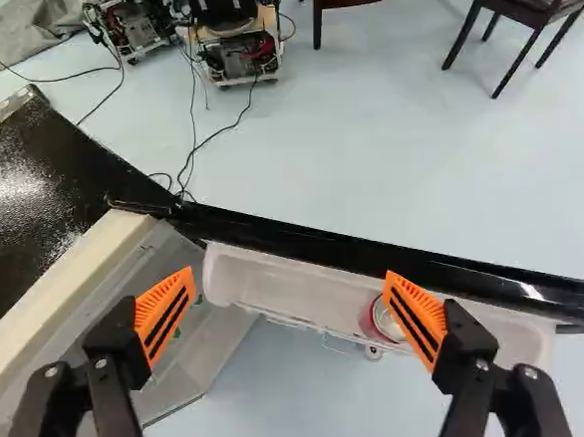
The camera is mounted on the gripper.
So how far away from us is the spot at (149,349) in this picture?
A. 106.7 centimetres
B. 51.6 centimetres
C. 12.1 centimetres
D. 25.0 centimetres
C
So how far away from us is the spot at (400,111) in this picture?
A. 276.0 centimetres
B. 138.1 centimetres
B
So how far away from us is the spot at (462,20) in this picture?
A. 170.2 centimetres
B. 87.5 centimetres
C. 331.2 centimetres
A
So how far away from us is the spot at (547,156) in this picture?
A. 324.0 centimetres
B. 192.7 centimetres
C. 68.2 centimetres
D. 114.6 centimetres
D
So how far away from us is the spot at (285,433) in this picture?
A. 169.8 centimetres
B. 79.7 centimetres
B
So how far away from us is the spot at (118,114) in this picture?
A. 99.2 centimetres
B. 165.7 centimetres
B
